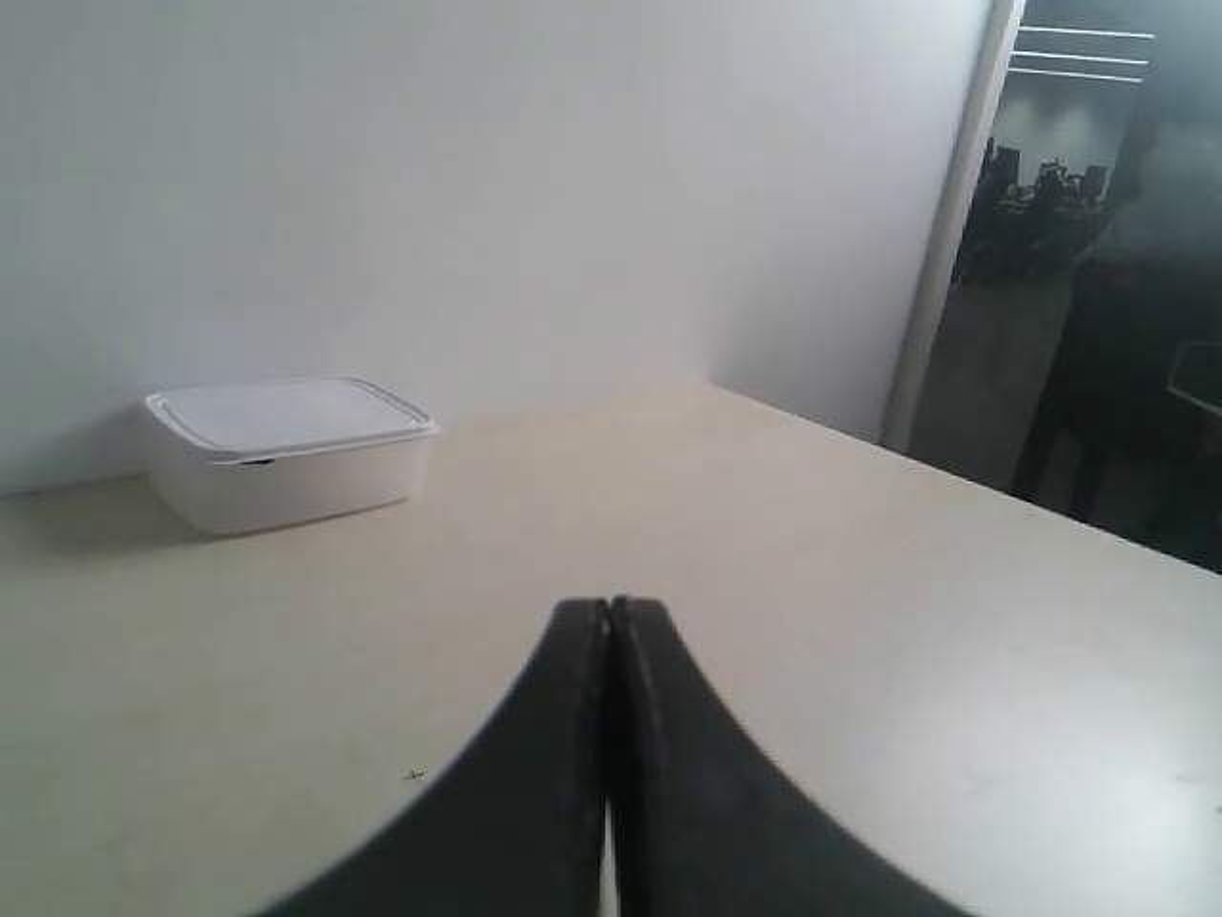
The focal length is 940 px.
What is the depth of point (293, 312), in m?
0.732
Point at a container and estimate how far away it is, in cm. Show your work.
Position in the image: (285, 447)
Opposite edges: (145, 466), (428, 443)
Apparent size = sqrt((428 - 145)**2 + (466 - 443)**2) = 284 px
True size ~ 19.6 cm
Depth = focal length * true size / apparent size = 940 * 19.6 / 284 = 64.9 cm
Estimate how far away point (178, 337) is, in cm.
67.4
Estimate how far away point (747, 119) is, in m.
1.048
